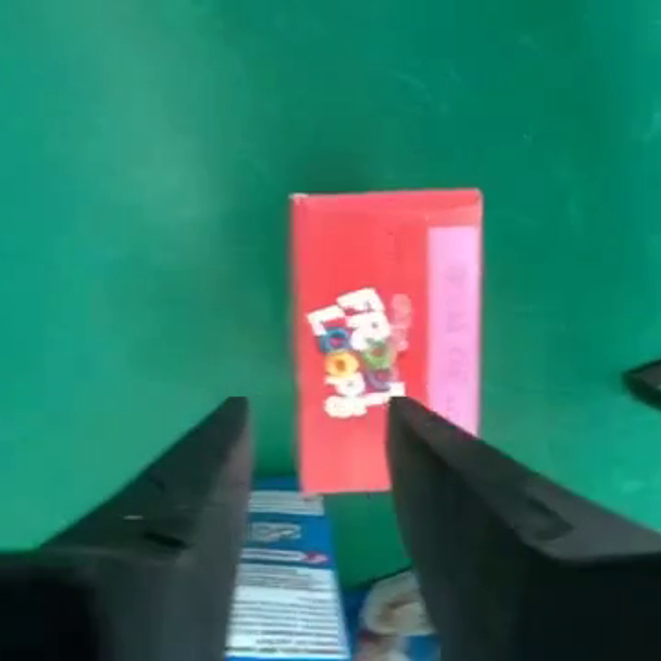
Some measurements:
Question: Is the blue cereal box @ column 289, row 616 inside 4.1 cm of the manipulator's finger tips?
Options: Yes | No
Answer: No

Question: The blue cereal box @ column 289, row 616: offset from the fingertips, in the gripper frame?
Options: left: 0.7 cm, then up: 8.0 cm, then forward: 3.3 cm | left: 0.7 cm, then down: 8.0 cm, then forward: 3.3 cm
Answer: left: 0.7 cm, then down: 8.0 cm, then forward: 3.3 cm

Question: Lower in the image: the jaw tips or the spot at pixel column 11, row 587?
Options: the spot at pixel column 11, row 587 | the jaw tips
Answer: the spot at pixel column 11, row 587

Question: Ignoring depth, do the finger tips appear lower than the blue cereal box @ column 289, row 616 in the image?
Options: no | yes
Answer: no

